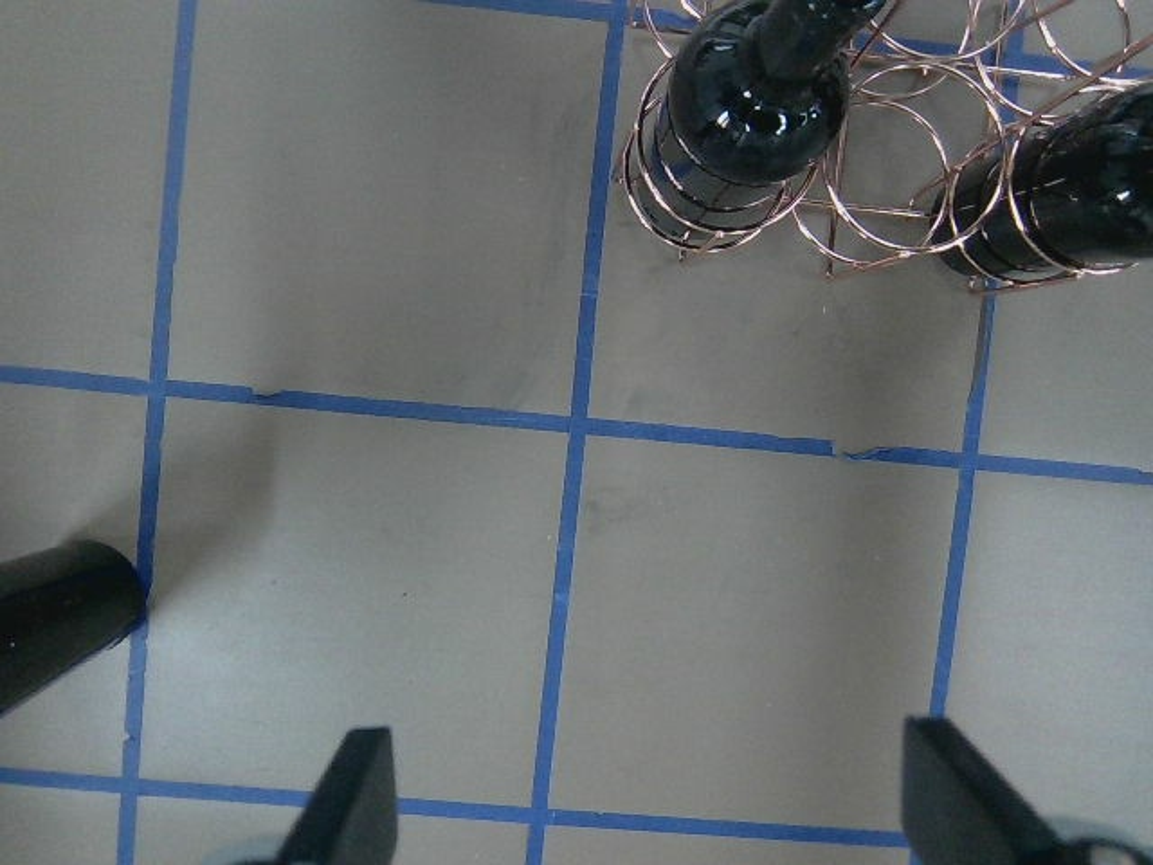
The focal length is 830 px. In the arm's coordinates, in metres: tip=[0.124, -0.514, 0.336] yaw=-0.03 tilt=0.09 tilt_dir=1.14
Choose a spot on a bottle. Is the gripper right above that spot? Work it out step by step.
Bottle: pixel (753, 103)
Where the gripper would land: (582, 526)
Offset right in the picture ≈ 0.063 m
Offset up in the picture ≈ 0.182 m
Picture right, in the arm's axes = (cos(yaw), sin(yaw)) = (cos(-0.03), sin(-0.03)) = (1.000, -0.030)
Picture up, in the arm's axes = (-sin(yaw), cos(yaw)) = (0.030, 1.000)
Move = offset right × picture right + offset up × picture up = 0.063 × (1.000, -0.030) + 0.182 × (0.030, 1.000) = (0.068, 0.180) m
New position = tip + move = (0.124, -0.514) + (0.068, 0.180) = (0.192, -0.334) m
Distance to move = √(0.068² + 0.180²) = 0.192 m
Lined up (within 0.02 m)? 0.192 ≥ 0.02, so no
